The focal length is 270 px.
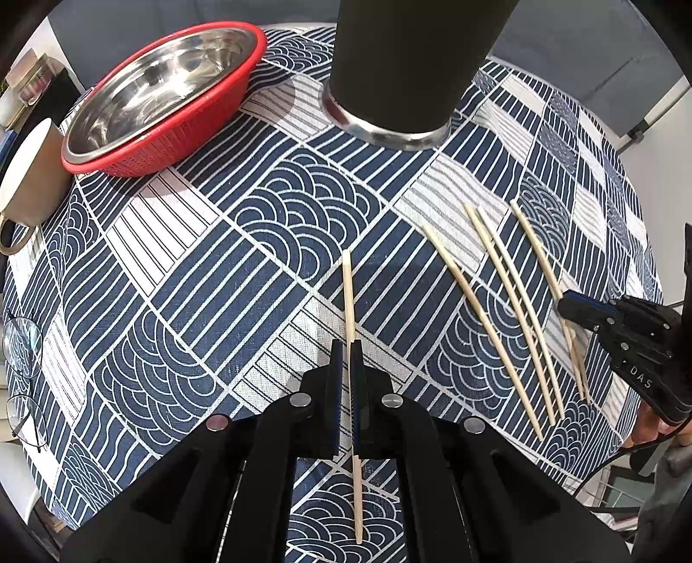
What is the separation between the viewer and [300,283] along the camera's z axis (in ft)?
0.490

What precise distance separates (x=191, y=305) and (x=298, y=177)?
4.11 inches

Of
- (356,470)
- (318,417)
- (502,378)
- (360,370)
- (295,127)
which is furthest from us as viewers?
(295,127)

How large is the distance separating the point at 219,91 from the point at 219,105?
0.017 metres

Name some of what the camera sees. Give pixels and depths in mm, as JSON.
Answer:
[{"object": "single chopstick", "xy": [348, 295], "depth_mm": 149}]

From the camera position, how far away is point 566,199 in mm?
204

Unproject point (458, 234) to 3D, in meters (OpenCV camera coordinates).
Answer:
(0.078, -0.033, 0.170)

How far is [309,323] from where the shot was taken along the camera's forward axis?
145 millimetres

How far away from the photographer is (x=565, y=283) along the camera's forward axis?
17.7 cm

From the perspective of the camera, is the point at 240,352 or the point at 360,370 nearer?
the point at 360,370

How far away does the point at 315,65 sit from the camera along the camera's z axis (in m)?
0.199

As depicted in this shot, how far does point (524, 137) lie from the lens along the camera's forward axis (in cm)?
21.7

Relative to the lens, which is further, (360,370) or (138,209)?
(138,209)

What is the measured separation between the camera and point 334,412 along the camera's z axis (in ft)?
0.246

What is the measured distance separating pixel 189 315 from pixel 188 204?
74 millimetres

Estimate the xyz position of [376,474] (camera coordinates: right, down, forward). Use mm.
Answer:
(19, 115, 128)

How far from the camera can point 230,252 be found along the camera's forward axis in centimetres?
14.8

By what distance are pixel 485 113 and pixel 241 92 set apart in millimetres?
236
